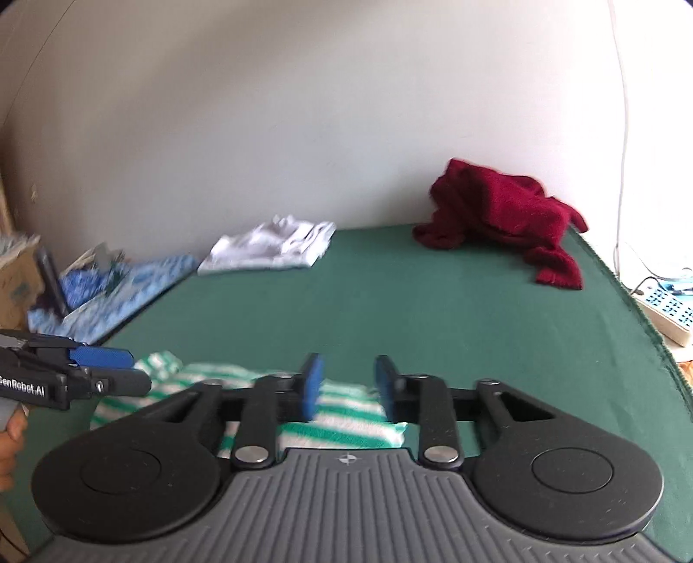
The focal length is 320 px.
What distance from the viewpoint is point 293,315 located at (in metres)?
0.424

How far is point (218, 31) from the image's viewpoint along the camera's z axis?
525mm

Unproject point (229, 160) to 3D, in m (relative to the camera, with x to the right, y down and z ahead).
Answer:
(-0.294, -0.296, 0.684)

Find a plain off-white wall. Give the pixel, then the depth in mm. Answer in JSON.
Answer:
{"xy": [259, 129], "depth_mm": 630}

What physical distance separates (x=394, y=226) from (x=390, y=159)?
0.135m

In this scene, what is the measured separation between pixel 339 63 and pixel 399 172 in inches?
9.97

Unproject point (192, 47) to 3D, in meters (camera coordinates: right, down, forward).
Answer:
(-0.391, -0.578, 0.554)

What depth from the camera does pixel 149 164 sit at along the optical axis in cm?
74.4

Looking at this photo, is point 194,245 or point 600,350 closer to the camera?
point 600,350

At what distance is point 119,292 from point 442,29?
3.268 ft

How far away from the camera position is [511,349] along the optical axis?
27.4 cm

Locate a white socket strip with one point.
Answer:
(668, 312)

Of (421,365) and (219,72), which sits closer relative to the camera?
(421,365)

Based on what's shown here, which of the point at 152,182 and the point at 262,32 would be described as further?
the point at 152,182

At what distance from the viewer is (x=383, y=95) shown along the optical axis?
0.535 metres

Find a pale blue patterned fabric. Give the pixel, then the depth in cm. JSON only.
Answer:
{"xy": [130, 290], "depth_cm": 73.6}

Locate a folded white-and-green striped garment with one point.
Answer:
(346, 423)

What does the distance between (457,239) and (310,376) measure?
16.97 inches

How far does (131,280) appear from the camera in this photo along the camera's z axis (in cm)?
80.4

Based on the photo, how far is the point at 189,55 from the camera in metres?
0.566

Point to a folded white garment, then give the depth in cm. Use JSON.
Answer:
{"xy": [269, 250], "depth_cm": 58.3}

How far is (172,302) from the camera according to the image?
568 mm

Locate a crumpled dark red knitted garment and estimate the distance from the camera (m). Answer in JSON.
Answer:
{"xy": [497, 212], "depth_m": 0.419}
